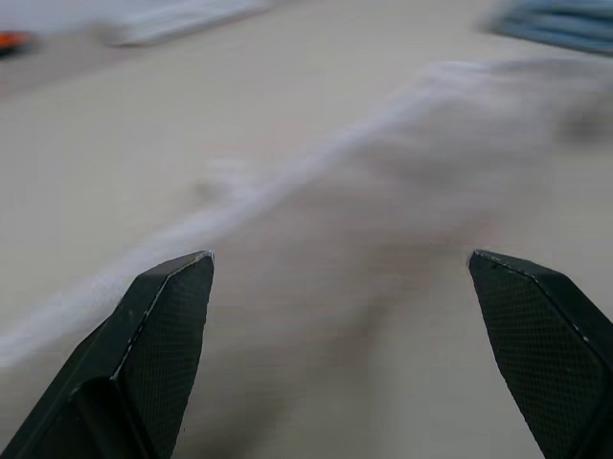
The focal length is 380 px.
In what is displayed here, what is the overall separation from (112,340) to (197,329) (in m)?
0.027

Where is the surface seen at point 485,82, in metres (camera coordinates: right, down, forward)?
(0.140, -0.116, 0.294)

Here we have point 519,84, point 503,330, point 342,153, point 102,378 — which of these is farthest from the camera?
point 519,84

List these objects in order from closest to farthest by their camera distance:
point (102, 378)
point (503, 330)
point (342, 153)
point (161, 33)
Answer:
point (102, 378) < point (503, 330) < point (342, 153) < point (161, 33)

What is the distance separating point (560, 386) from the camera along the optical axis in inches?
2.59

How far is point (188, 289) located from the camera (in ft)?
0.270

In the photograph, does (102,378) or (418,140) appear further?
(418,140)

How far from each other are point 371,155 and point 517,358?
0.552 ft

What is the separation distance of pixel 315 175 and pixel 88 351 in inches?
6.81

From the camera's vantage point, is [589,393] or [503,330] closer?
[589,393]

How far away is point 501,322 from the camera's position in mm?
86

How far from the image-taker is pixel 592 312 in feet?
0.214

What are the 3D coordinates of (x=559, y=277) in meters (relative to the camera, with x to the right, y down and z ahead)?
(0.050, 0.009, 0.074)

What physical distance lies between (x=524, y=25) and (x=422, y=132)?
21.9 centimetres

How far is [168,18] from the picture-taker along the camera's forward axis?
445mm

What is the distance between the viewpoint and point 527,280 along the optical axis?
7.5 cm

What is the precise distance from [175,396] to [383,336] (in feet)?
0.255

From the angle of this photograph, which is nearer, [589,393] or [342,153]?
[589,393]

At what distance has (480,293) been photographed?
3.79 inches

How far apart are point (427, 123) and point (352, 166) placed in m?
0.071

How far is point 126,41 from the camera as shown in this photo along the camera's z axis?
0.434 metres

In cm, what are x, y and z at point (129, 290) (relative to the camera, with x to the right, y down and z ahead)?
(-3.3, 1.1, 7.1)

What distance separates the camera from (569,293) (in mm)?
70
